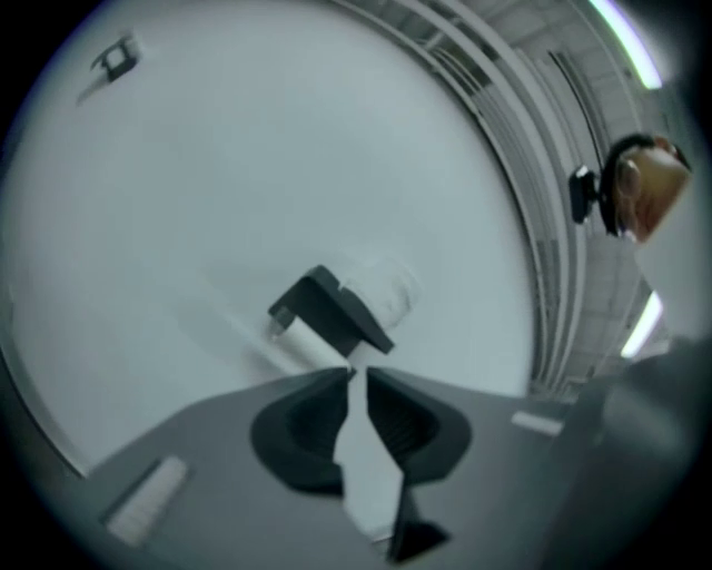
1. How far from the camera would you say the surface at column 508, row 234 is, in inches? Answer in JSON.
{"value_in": 28.8}
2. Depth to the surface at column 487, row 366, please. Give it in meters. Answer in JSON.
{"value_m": 0.594}
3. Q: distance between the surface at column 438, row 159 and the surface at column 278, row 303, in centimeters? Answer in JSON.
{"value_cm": 63.5}
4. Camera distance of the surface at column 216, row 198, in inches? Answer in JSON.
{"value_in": 8.1}
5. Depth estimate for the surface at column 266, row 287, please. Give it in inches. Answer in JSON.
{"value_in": 9.7}
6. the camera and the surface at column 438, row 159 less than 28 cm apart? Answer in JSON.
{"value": false}
